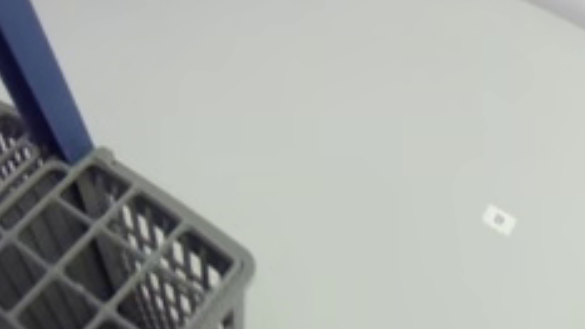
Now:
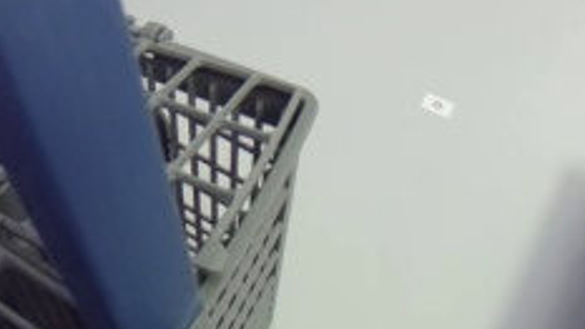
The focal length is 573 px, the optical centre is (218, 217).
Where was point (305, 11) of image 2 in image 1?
[368, 95]
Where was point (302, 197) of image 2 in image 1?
[351, 327]
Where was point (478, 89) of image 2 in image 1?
[542, 198]
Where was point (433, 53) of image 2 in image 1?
[499, 153]
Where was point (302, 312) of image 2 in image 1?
out of view
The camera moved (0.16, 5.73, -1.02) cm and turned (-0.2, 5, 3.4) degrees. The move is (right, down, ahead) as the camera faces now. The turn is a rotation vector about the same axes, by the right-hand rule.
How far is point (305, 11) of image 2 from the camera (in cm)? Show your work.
In image 1: (368, 95)
Lens distortion: too large to triangulate
Depth ≈ 37.4 cm
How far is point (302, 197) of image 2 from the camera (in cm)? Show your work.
In image 1: (351, 327)
Lens distortion: small
With the camera's turn undone = (351, 327) rotated by (0.2, -5, -3.4) degrees = (305, 317)
Parallax in y = 317 - 197 = 120 px
Pixels from centre = 317 - 217 = 100 px
Depth = (focal length × move down - pixels from centre × move ahead) / parallax = (573 × 5.73 - 100 × (-1.02)) / 120 = (3283.29 - (-102)) / 120 = 3385.29 / 120 = 28.2 cm
